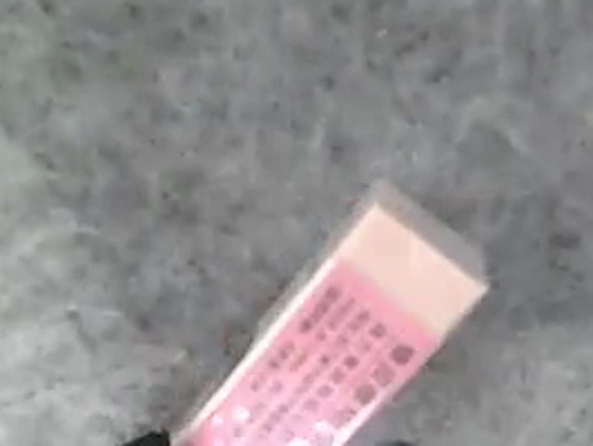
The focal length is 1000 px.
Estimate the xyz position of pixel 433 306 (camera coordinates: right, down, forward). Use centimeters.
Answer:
(1.7, 1.0, 12.2)

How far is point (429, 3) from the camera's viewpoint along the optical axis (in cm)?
11.5

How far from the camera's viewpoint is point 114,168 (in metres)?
0.121

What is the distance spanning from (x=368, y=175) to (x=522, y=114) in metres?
0.019

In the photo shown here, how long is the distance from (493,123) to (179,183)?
1.47 inches

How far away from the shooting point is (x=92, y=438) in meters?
0.132

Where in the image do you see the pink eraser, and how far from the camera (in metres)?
(333, 366), 0.126 metres

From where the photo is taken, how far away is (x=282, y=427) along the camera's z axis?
0.129 meters

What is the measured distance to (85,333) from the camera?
12.7 centimetres

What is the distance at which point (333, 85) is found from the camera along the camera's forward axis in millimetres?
118

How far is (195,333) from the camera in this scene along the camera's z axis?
12.8 cm

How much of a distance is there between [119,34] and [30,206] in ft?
0.078

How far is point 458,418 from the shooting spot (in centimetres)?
13.2

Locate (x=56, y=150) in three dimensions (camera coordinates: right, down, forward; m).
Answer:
(-0.029, -0.009, 0.121)

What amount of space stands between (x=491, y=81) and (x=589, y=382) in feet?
0.136
